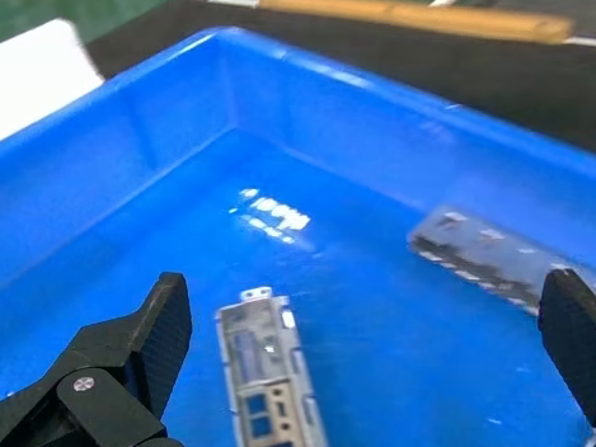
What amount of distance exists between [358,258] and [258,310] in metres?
0.075

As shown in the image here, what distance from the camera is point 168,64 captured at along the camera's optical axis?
338 mm

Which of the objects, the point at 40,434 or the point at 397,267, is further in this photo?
the point at 397,267

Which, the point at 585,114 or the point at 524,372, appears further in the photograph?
the point at 585,114

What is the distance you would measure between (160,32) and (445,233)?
46.6 cm

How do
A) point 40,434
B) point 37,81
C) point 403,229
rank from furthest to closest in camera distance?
point 37,81
point 403,229
point 40,434

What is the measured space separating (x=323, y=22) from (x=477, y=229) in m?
0.388

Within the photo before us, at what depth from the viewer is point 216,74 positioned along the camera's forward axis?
368mm

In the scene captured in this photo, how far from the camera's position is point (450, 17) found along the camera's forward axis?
0.567 metres

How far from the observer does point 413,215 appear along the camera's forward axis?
1.104ft

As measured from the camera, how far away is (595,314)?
0.414 feet

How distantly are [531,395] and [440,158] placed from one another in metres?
0.133

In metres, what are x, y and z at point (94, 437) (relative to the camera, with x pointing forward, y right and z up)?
(0.094, -0.035, -0.037)

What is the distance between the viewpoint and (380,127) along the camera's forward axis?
31.6 cm

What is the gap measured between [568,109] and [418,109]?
217 mm

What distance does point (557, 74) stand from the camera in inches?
18.87

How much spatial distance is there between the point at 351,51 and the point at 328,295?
0.336 metres

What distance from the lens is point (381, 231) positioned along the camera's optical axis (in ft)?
1.083

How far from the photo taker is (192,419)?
0.263 m

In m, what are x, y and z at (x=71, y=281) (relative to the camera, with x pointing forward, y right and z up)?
(0.325, -0.130, -0.034)

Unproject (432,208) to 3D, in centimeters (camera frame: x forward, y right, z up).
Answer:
(33.2, 8.2, 0.9)

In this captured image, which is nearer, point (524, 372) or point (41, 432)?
point (41, 432)

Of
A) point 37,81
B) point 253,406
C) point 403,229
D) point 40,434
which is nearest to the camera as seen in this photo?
point 40,434
